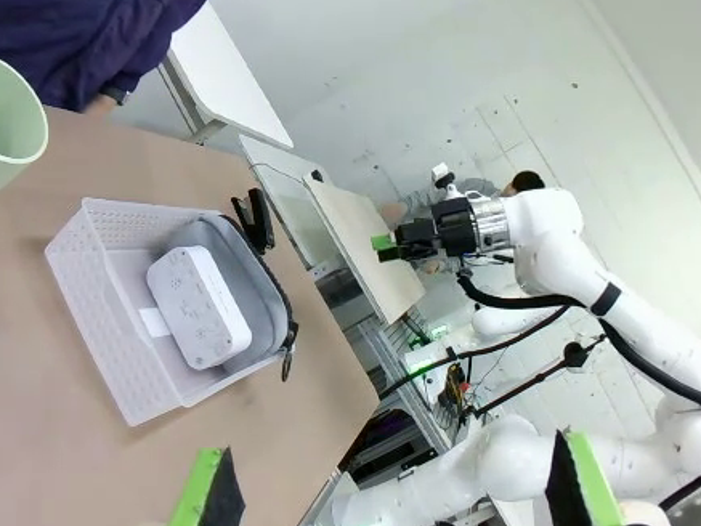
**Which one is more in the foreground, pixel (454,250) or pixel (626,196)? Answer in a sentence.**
Between pixel (454,250) and pixel (626,196), the one closer to the camera is pixel (454,250).

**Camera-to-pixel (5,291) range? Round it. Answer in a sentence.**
Pixel (5,291) lies at roughly 0.4 m from the camera.

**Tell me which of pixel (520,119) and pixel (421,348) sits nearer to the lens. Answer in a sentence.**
Between pixel (421,348) and pixel (520,119), the nearer to the camera turns out to be pixel (421,348).

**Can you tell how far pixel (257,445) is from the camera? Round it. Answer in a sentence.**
The camera is separated from pixel (257,445) by 0.7 m.

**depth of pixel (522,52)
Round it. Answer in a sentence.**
From the viewpoint of this photo, pixel (522,52) is 2.9 m away.

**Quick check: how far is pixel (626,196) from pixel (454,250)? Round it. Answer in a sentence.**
The real-world distance between pixel (626,196) and pixel (454,250) is approximately 2.4 m.

